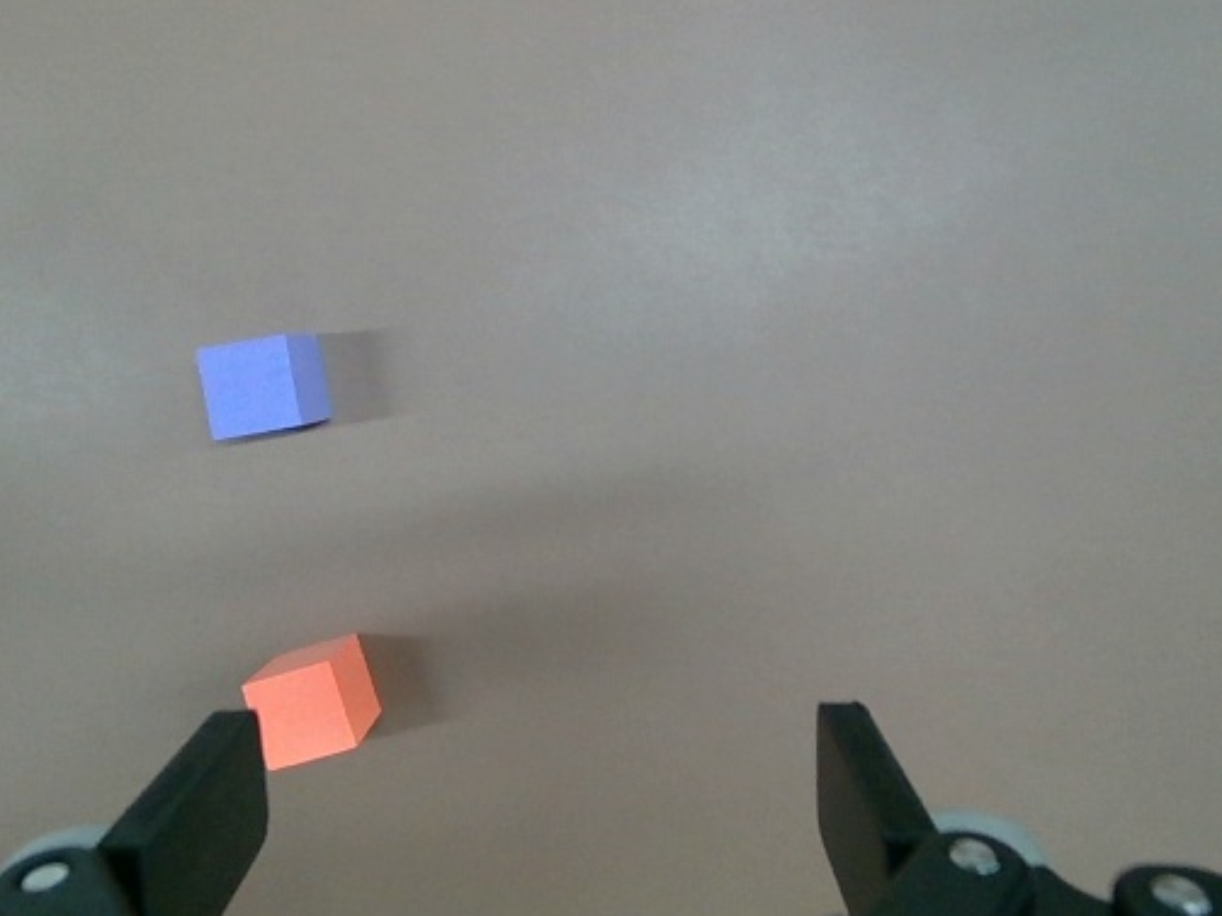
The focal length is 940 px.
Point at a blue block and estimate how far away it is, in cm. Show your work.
Location: (266, 382)
Endpoints: (206, 395), (323, 374)
Size in the image = √((323 - 206)² + (395 - 374)²) = 119 px
Real size ≈ 7.5 cm
Depth = focal length × real size / size in the image = 940 × 7.5 / 119 = 59.2 cm
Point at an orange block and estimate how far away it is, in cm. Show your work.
Location: (314, 703)
Endpoints: (296, 652), (329, 754)
Size in the image = √((329 - 296)² + (754 - 652)²) = 107 px
Real size ≈ 6.9 cm
Depth = focal length × real size / size in the image = 940 × 6.9 / 107 = 60.6 cm
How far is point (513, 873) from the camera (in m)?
0.670
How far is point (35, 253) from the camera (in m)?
0.660
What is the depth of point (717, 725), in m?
0.659
